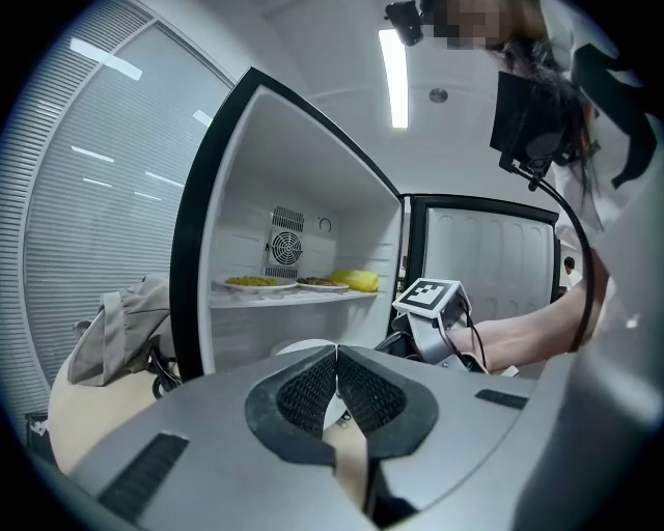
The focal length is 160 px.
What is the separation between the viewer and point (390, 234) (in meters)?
0.385

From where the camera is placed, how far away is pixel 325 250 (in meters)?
0.478

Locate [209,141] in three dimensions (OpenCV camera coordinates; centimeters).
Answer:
(-10.3, -10.4, 8.8)

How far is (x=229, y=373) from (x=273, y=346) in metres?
0.359

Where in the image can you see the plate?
[298,346]

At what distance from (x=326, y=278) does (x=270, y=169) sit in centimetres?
33.1

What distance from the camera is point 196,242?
0.317 ft

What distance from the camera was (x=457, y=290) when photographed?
15.8cm

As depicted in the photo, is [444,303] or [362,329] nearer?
[444,303]

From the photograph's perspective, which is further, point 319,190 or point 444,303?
point 319,190

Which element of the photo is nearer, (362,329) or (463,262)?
(463,262)

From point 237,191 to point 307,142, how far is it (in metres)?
0.185

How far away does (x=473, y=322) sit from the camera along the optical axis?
276 mm

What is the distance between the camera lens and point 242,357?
30.5cm

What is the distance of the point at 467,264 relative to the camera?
294 mm

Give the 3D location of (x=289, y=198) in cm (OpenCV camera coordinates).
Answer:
(-11.0, -17.2, 36.9)

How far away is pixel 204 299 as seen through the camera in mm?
104

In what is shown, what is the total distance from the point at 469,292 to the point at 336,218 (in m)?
0.416
